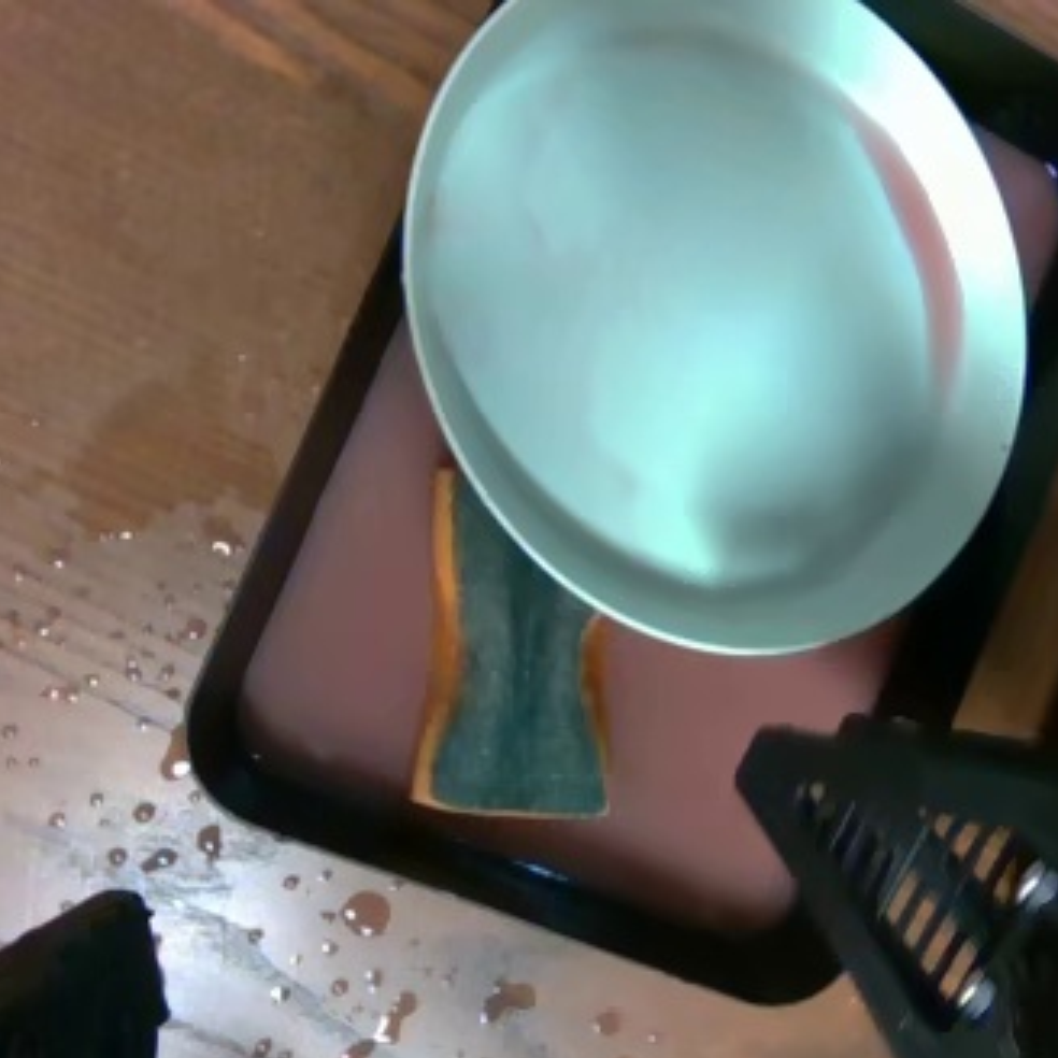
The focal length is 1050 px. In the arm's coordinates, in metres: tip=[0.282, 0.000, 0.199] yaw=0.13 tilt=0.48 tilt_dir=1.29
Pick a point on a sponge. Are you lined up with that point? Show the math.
Sponge: at (511, 746)
Spot straight below the gripper: (436, 689)
Offset right in the image ≈ 0.020 m
Offset up in the image ≈ -0.013 m
Image right, in the arm's axes = (cos(yaw), sin(yaw)) = (cos(0.13), sin(0.13)) = (0.992, 0.130)
Image up, in the arm's axes = (-sin(yaw), cos(yaw)) = (-0.130, 0.992)
Move = offset right × image right + offset up × image up = 0.020 × (0.992, 0.130) + (-0.013) × (-0.130, 0.992) = (0.022, -0.010) m
Target = tip + move = (0.282, 0.000) + (0.022, -0.010) = (0.304, -0.010) m
Distance to move = √(0.022² + (-0.010)²) = 0.024 m
Lined up (within 0.02 m)? 0.024 ≥ 0.02, so no
